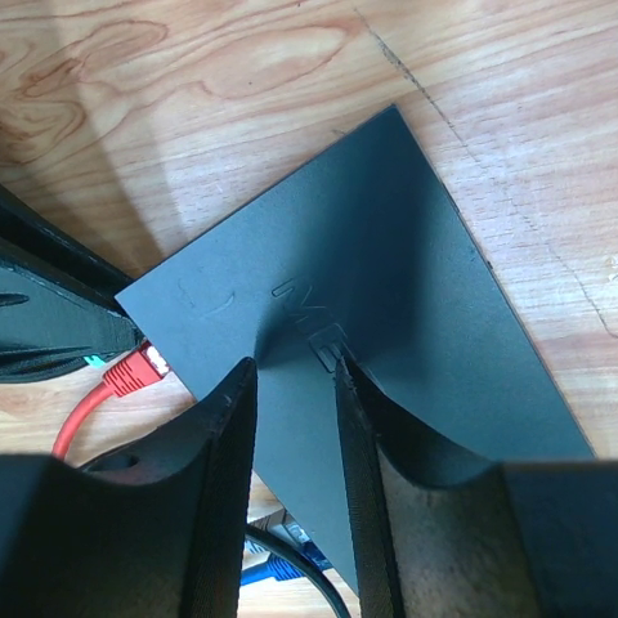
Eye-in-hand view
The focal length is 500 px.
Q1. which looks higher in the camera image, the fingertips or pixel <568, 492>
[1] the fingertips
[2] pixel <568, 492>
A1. [1] the fingertips

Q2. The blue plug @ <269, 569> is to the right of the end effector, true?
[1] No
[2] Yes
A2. [1] No

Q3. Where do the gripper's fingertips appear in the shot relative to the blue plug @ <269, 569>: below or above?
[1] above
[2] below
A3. [1] above

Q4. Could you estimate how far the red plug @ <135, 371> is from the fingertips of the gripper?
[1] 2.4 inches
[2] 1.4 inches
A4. [1] 2.4 inches

